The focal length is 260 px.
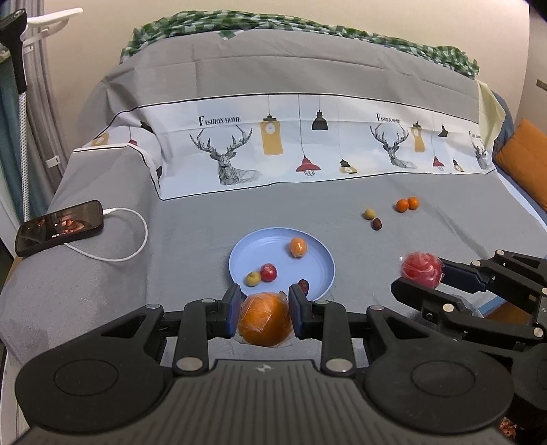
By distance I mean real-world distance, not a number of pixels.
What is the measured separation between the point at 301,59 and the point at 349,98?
213 mm

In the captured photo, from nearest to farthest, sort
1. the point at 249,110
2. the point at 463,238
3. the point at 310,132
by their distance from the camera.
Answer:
the point at 463,238 → the point at 249,110 → the point at 310,132

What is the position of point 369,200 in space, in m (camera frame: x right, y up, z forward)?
(0.288, 0.078, 0.670)

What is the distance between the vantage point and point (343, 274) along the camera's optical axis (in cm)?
47.9

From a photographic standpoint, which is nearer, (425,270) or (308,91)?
(425,270)

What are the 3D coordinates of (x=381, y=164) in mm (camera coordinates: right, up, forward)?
(405, 225, 813)

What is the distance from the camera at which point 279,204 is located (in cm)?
64.2

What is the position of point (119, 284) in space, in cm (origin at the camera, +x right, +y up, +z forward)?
(-21.1, -8.0, 31.6)

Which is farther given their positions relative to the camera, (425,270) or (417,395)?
(425,270)

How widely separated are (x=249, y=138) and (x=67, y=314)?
669 millimetres

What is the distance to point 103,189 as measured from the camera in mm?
386

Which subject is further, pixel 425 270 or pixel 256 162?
pixel 256 162

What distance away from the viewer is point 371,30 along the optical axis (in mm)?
741

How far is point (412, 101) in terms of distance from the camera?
788 millimetres

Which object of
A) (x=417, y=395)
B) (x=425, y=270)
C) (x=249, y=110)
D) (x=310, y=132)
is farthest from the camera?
(x=310, y=132)

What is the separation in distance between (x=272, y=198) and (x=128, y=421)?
0.639 metres

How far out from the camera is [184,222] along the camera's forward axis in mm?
579

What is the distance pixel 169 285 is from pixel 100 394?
0.429m

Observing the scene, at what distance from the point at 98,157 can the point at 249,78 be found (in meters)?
0.483

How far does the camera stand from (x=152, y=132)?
641 millimetres

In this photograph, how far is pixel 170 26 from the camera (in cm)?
58.2

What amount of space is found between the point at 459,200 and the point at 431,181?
12.8 centimetres

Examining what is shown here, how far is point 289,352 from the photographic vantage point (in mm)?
349
